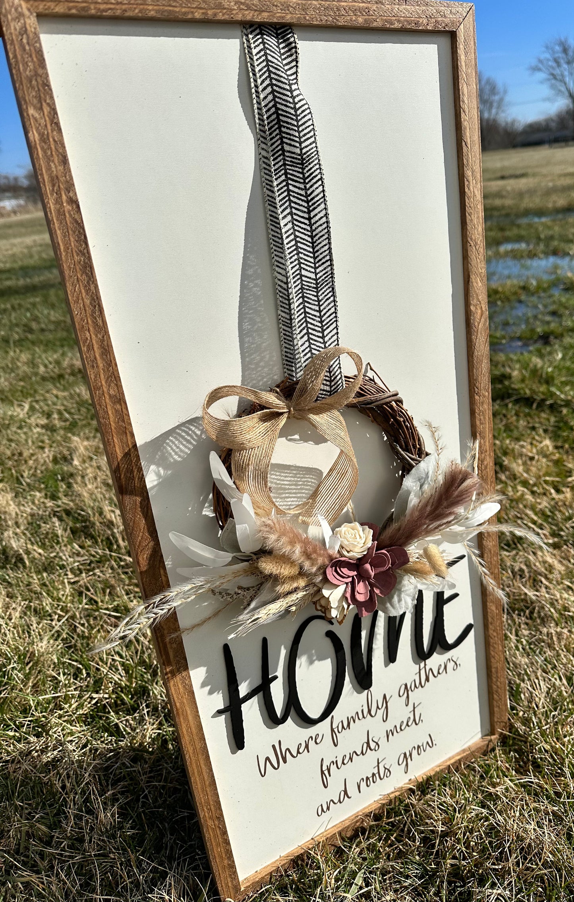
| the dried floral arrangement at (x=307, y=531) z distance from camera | 620 millimetres. |
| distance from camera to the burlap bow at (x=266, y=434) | 591 millimetres. |
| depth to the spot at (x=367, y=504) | 682 millimetres. |
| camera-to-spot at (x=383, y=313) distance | 658 millimetres. |
